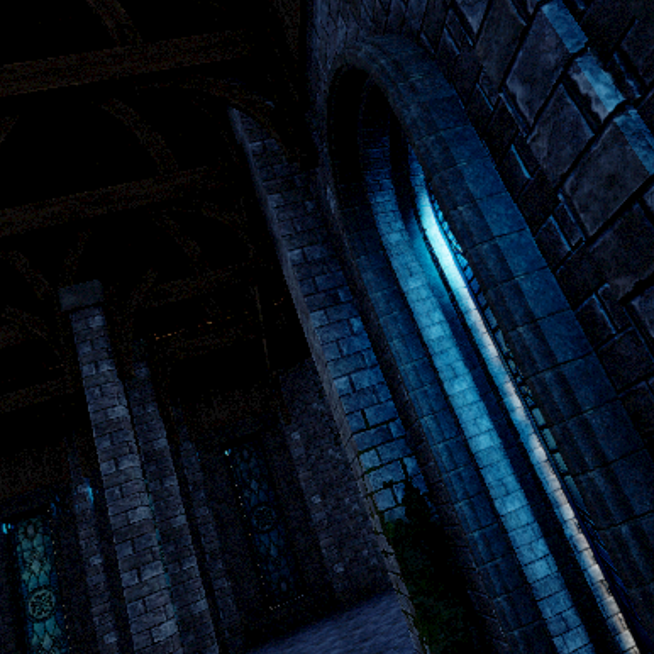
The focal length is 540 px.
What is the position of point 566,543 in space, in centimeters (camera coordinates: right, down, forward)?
(155, 138, 341)

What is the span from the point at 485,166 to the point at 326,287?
11.9ft

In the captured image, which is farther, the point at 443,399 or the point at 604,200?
the point at 443,399

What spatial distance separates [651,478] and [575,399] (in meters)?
0.38

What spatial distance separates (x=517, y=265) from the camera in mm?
2212

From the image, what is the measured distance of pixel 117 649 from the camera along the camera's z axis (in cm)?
1466

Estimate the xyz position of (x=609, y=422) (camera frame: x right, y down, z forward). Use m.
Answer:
(1.08, 0.36, 1.99)

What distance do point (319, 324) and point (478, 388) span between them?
7.60 feet

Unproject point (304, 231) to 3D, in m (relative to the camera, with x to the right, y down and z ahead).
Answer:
(-0.23, -1.10, 6.17)

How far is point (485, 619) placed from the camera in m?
4.64

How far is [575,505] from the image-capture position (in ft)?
11.1

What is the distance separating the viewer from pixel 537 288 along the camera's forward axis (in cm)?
218

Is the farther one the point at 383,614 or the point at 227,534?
the point at 227,534

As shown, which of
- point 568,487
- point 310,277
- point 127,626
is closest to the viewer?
point 568,487

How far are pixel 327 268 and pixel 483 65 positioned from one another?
397 cm

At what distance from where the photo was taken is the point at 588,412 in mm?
1999

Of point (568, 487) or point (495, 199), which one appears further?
point (568, 487)

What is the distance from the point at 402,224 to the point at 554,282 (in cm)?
208

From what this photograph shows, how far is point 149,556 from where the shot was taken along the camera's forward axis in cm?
829

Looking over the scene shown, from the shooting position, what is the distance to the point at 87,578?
15184 mm

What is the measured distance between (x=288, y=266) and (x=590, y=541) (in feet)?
13.7

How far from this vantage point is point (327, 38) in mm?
4122

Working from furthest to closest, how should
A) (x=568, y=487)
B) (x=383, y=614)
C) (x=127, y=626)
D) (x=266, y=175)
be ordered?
(x=127, y=626) > (x=383, y=614) > (x=266, y=175) > (x=568, y=487)
